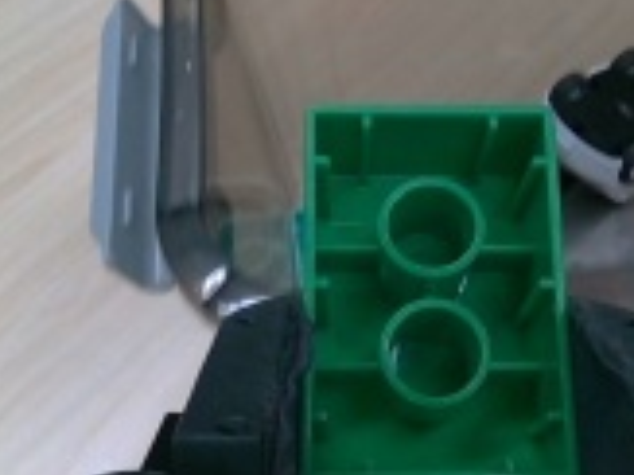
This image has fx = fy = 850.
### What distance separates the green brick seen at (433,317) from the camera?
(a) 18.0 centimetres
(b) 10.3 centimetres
(b) 10.3 centimetres

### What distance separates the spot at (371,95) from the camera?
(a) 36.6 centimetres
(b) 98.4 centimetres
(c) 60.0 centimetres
(a) 36.6 centimetres

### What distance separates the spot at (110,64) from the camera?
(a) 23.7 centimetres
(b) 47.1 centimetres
(a) 23.7 centimetres

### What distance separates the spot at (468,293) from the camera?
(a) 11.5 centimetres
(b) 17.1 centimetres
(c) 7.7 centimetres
(a) 11.5 centimetres

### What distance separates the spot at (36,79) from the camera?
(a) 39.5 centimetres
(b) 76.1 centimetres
(a) 39.5 centimetres

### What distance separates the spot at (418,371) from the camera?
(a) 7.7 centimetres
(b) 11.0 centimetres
(b) 11.0 centimetres

